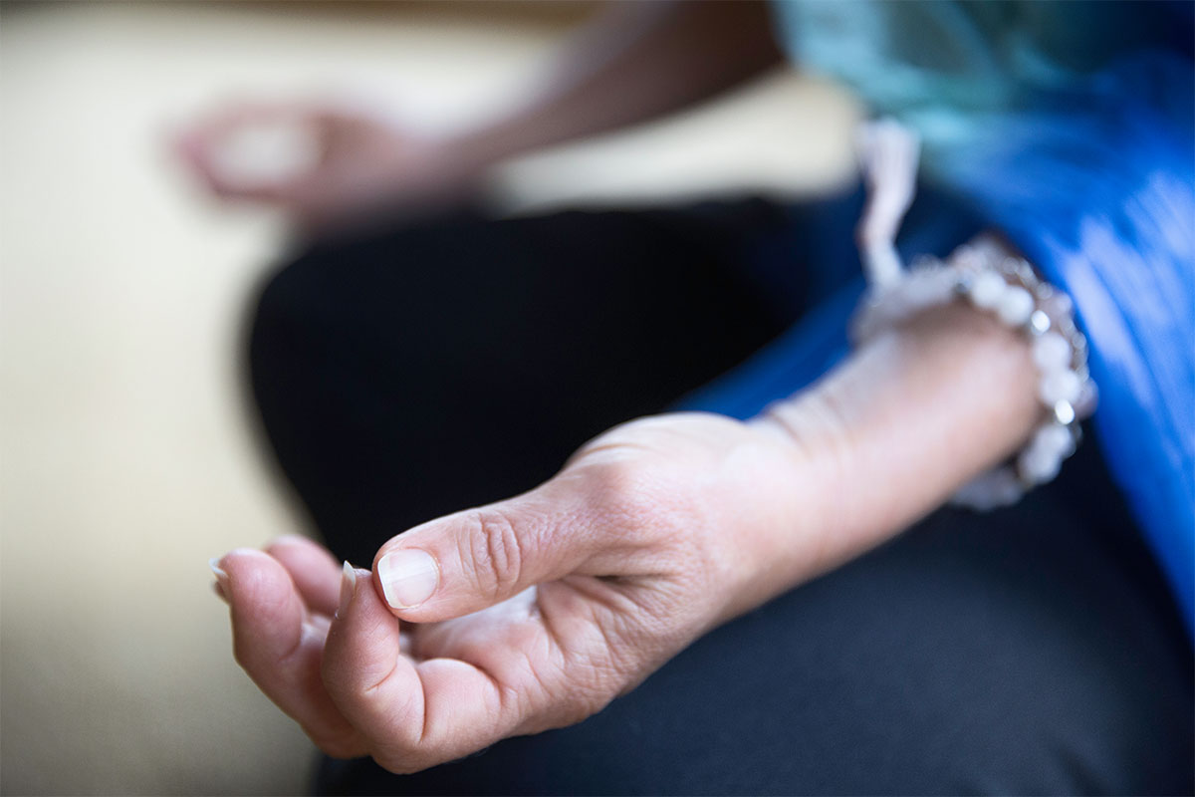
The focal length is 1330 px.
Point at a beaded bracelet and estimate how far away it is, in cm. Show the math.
Pixel: (984, 293)
Endpoints: (861, 132), (1070, 454)
Apparent span = sqrt((1070 - 861)^2 + (454 - 132)^2) = 384 px
Physical span: about 9.3 cm
Depth = focal length * physical span / apparent span = 1330 * 9.3 / 384 = 32.2 cm
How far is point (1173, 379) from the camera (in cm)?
30.9
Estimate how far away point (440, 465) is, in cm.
40.5
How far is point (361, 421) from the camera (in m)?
0.43
